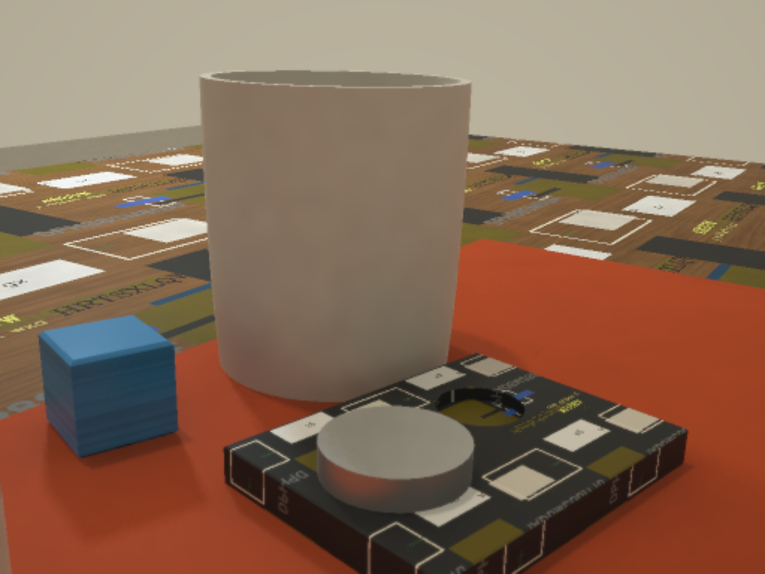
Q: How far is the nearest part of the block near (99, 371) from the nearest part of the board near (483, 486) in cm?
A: 3.7 cm
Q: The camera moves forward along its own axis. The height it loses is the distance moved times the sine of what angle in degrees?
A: 17 deg
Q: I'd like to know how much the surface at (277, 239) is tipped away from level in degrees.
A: 88 deg
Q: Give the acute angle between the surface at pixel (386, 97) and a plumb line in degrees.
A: 0 deg
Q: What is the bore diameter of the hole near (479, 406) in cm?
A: 3.0 cm
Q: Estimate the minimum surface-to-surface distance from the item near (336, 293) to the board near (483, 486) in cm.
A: 0.9 cm
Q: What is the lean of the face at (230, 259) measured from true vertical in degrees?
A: 2 deg
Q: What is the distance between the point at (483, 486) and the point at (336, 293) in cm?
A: 9.4 cm
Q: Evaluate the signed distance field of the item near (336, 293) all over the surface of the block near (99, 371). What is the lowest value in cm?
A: 3.4 cm
